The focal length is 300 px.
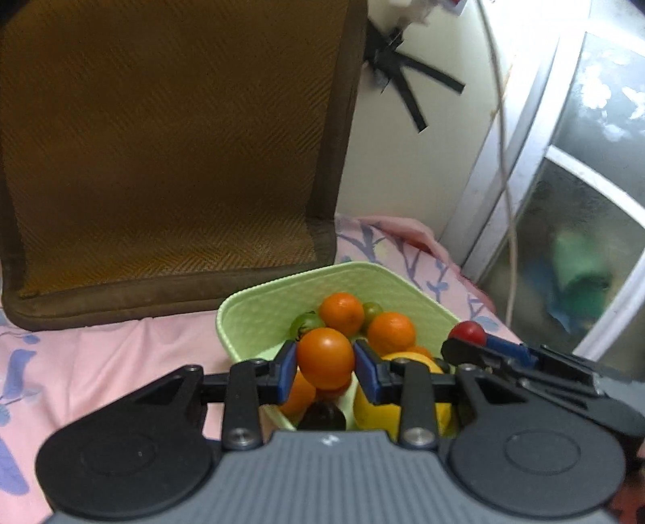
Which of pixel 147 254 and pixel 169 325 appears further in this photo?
pixel 147 254

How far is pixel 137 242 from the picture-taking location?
0.800 feet

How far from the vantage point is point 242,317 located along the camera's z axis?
0.198 metres

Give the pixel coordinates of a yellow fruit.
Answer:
(379, 411)

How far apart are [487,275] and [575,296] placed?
0.181m

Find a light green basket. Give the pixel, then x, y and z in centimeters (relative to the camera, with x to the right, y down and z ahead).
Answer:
(257, 310), at (-5.1, 2.4, 20.9)

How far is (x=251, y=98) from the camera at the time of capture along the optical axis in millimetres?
221

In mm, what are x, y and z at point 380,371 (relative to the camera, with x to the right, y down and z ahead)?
(19, 36, 109)

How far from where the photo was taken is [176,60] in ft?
0.551

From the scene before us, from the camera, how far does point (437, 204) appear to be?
1.526ft

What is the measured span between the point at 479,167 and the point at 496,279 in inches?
8.23

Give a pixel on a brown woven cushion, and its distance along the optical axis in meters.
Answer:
[161, 141], 0.205 meters

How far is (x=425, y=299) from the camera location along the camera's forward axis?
258 millimetres

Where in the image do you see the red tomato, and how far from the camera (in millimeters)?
(467, 332), 187 millimeters

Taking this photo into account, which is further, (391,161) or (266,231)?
(391,161)

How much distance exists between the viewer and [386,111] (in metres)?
0.313

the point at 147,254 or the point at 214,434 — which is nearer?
the point at 214,434

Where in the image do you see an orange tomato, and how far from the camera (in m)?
[325,356], 0.138 m

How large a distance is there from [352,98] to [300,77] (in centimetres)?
6.5

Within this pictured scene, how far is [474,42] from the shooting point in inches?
11.35

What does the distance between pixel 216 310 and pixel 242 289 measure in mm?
33

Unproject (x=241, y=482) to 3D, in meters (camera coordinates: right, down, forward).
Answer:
(-0.016, 0.038, 0.045)
